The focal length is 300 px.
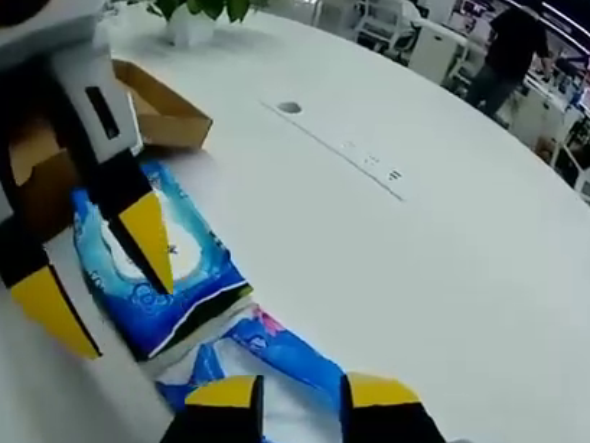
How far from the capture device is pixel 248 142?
411 millimetres

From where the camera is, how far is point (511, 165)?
0.554m

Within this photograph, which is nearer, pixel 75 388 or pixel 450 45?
pixel 75 388

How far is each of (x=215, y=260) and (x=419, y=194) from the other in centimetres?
29.7

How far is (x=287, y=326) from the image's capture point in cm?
24.7

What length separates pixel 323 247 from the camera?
1.019ft

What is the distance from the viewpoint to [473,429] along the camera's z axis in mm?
195

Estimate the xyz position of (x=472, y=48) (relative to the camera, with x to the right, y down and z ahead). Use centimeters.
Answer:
(164.9, -167.7, 217.0)

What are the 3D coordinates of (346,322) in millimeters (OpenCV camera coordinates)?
(46, 90, 258)

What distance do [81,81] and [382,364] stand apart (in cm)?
28.5

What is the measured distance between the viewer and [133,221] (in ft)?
0.382

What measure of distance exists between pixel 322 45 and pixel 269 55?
0.247 m

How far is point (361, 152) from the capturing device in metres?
0.442

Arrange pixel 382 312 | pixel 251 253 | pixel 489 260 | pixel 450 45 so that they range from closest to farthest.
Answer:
pixel 382 312, pixel 251 253, pixel 489 260, pixel 450 45

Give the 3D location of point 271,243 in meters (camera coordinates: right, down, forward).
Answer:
(-0.023, 0.022, 0.303)

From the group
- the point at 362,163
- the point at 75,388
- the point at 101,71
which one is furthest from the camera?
the point at 362,163

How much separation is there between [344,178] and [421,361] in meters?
0.245

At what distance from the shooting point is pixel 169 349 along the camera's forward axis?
0.214m

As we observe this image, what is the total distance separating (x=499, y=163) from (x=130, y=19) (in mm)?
1448

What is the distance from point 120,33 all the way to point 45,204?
0.923m

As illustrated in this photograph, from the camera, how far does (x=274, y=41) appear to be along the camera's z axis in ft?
2.575

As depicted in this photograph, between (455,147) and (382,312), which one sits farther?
(455,147)

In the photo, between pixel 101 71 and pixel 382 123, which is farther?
pixel 382 123
